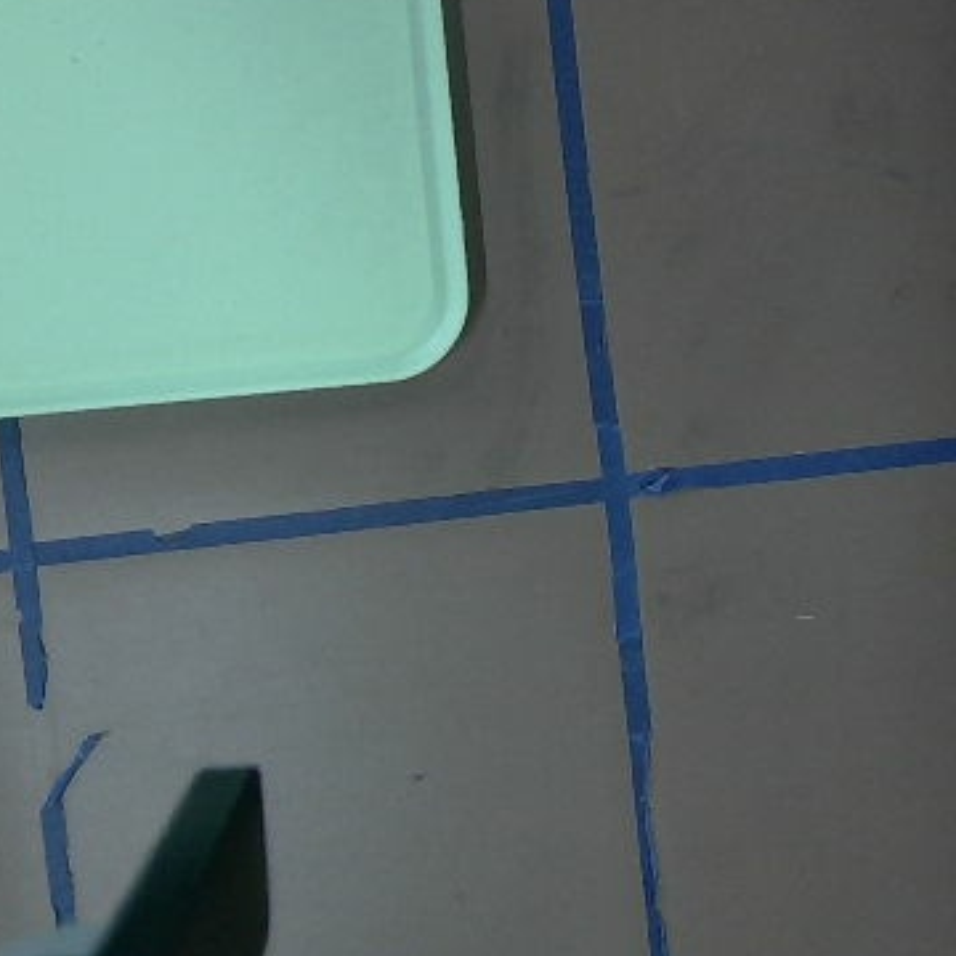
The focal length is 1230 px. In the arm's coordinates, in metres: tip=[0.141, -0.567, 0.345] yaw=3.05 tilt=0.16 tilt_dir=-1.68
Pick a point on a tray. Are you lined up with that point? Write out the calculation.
Tray: pixel (70, 110)
Going straight down, the gripper lands at: (575, 530)
Offset right in the picture ≈ -0.203 m
Offset up in the picture ≈ 0.175 m
Picture right, in the arm's axes = (cos(yaw), sin(yaw)) = (cos(3.05), sin(3.05)) = (-0.996, 0.091)
Picture up, in the arm's axes = (-sin(yaw), cos(yaw)) = (-0.091, -0.996)
Move = offset right * picture right + offset up * picture up = -0.203 * (-0.996, 0.091) + 0.175 * (-0.091, -0.996) = (0.186, -0.193) m
Goal = tip + move = (0.141, -0.567) + (0.186, -0.193) = (0.327, -0.760) m
Distance to move = sqrt(0.186^2 + (-0.193)^2) = 0.268 m
Lined up (within 0.02 m)? 0.268 >= 0.02, so no
